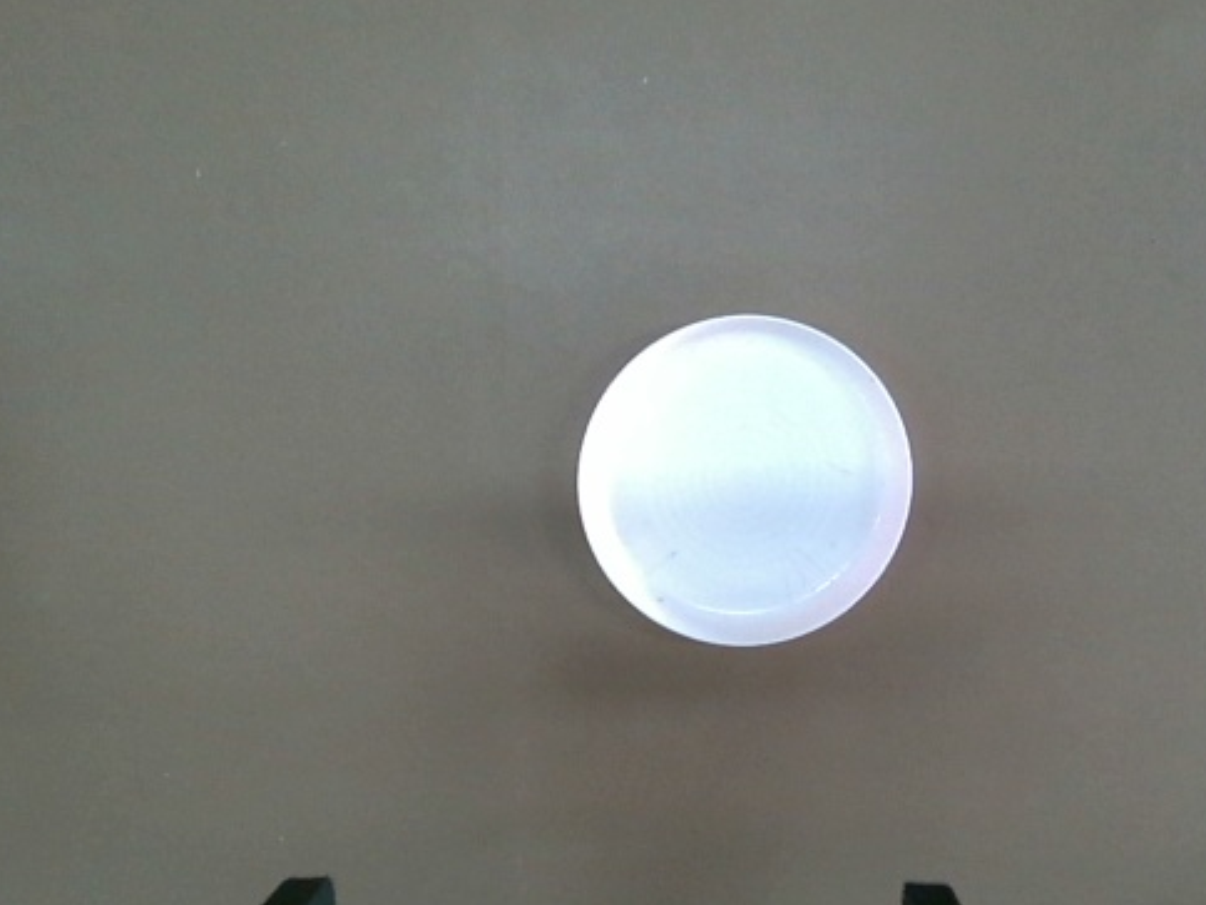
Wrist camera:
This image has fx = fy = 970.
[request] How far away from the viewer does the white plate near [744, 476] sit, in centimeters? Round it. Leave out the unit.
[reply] 55
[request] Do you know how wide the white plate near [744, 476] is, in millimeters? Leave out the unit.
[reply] 183
